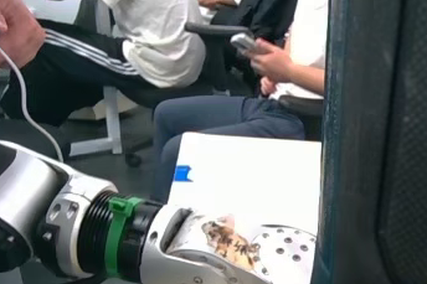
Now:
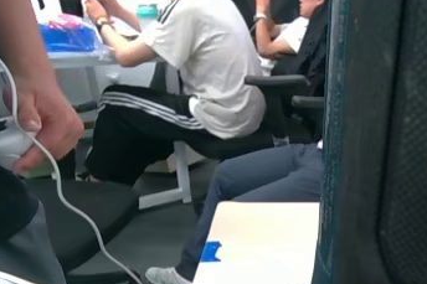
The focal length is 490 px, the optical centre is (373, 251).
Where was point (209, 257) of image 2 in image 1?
[181, 177]
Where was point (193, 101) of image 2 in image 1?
[127, 44]
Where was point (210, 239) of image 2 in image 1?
[180, 164]
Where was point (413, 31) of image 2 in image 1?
on the gripper
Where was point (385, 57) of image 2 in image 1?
on the gripper
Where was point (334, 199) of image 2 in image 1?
on the gripper
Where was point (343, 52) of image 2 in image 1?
on the gripper
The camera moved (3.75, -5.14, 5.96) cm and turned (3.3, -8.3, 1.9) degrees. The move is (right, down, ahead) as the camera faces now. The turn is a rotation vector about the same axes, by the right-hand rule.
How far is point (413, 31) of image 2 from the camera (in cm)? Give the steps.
Same point in image 1: it moves with the camera, so can't triangulate
Estimated depth: about 5.2 cm
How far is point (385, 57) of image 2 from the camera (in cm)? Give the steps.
Same point in image 1: it moves with the camera, so can't triangulate
Estimated depth: about 5.4 cm
